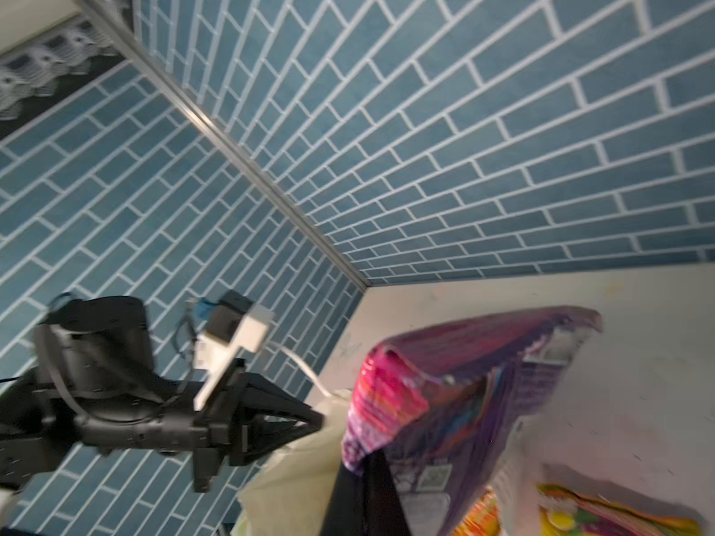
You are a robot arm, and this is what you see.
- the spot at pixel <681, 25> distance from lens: 0.281 m
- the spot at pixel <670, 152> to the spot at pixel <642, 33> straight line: 0.136 m
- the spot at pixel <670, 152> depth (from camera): 0.352 m
